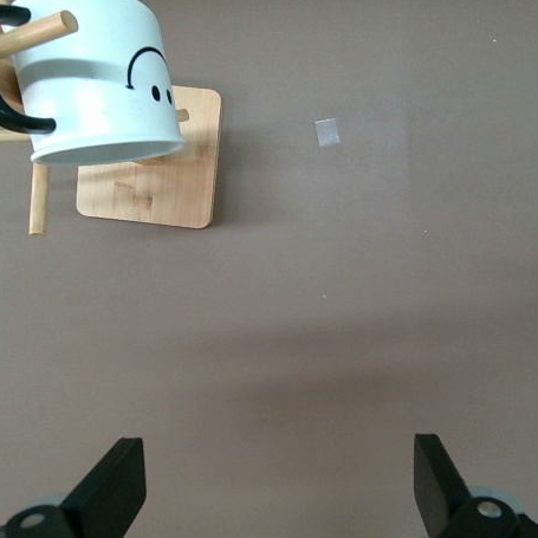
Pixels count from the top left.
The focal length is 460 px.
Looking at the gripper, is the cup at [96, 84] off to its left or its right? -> left
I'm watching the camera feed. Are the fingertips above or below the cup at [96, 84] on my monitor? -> below
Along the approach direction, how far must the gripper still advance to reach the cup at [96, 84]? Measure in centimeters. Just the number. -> 10.5
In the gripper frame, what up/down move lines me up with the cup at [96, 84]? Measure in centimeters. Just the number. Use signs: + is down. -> -16.0
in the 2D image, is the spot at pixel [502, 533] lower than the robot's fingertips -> yes
